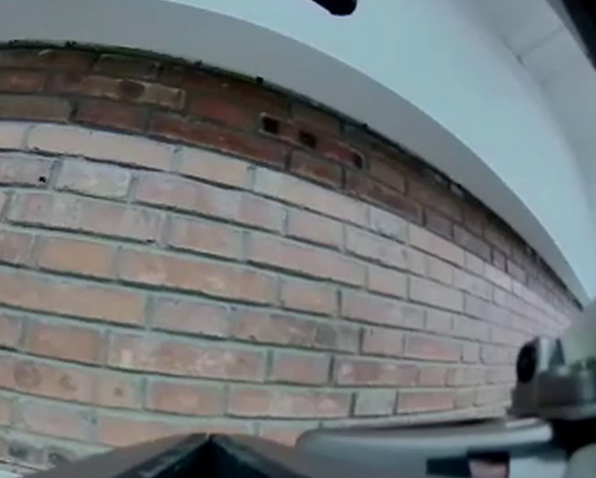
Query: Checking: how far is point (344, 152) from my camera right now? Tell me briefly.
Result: Looks like 0.559 m.
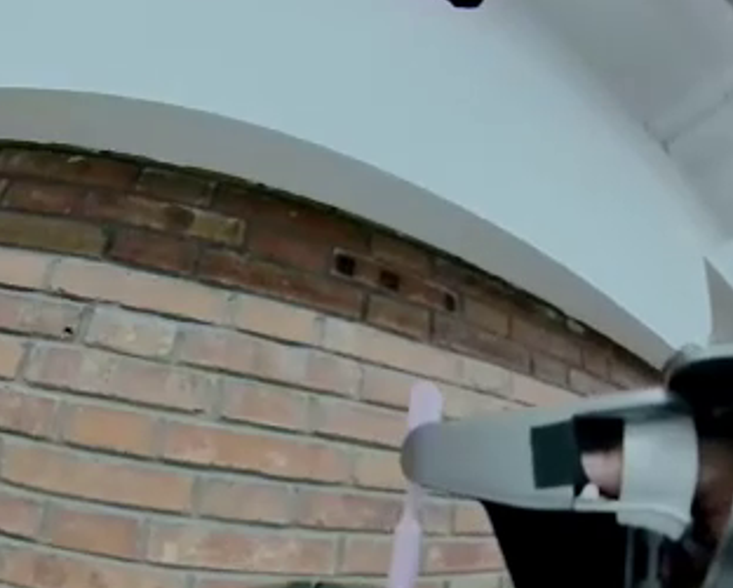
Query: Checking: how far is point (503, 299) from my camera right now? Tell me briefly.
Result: Looks like 0.672 m.
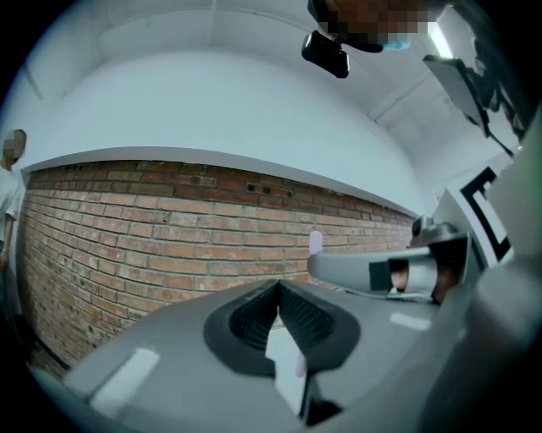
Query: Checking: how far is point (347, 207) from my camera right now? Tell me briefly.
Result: Looks like 0.739 m.
